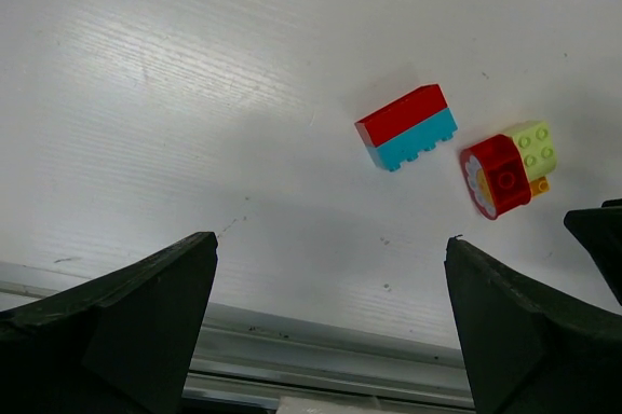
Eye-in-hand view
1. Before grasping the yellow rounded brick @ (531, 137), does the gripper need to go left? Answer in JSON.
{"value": false}
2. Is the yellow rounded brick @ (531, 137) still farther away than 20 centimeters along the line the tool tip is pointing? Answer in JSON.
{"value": false}
